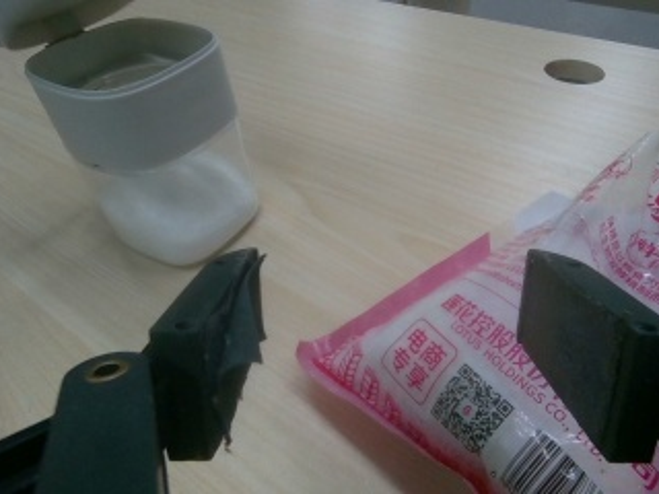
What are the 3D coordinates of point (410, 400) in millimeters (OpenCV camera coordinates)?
(28, 53, 153)

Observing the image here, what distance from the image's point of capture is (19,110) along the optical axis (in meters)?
0.40

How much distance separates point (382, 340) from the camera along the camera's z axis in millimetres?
169

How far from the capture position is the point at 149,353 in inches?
2.70

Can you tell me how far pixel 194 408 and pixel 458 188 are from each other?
0.24 m

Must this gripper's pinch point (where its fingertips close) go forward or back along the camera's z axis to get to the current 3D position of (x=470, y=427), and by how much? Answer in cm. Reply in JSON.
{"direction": "forward", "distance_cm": 2.2}

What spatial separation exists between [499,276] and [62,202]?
27.9 centimetres

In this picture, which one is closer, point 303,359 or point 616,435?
point 616,435

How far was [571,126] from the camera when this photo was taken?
0.32m

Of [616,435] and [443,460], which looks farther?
[443,460]

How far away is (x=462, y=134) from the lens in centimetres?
32.0

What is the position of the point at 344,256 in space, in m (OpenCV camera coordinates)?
(0.009, 0.005, 0.246)

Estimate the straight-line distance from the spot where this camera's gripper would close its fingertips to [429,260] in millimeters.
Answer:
133

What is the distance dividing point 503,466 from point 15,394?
20.4 cm

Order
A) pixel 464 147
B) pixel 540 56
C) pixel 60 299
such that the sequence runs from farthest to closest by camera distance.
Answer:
pixel 540 56
pixel 464 147
pixel 60 299

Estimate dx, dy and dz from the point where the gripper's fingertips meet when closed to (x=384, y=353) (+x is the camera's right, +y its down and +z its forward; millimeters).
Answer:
(6, 33, 53)

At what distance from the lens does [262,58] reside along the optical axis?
0.44m

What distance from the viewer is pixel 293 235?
0.26 meters

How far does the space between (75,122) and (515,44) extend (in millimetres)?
393

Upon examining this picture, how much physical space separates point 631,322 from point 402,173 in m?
0.24

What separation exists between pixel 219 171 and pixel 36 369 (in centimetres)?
12.5

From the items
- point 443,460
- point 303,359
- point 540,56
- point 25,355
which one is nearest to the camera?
point 443,460

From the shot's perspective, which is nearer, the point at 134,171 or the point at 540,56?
the point at 134,171

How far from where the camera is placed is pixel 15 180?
323 mm

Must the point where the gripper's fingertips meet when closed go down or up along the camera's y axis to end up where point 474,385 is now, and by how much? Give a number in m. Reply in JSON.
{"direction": "down", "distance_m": 0.037}

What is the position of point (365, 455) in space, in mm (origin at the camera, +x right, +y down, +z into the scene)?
(14, 80, 171)

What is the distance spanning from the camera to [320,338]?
0.651 feet
